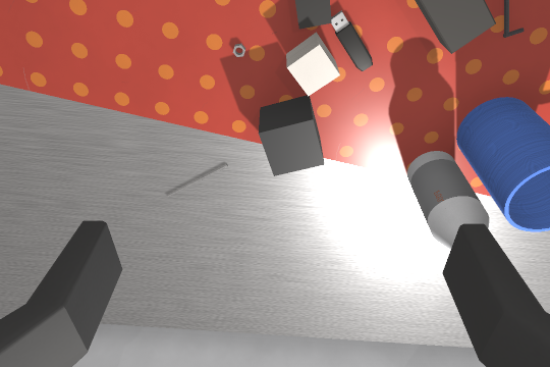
Q: Are my finger tips less than 4 in off from the cube seen at [290, 136]?
A: No.
Q: Estimate the distance from the fingertips to the hex key seen at [506, 21].
A: It's 12.6 in.
Q: Fingertips to the bottle seen at [444, 196], what's the distance?
A: 11.1 in away.
Q: am i left of the mug seen at [526, 152]
A: Yes.
Q: I need to center on the driver bit seen at [198, 179]. Shift left or right?
A: I'd say left.
Q: how far do the fingers have to go forward to get to the plug seen at [351, 42]
A: 10.0 in.
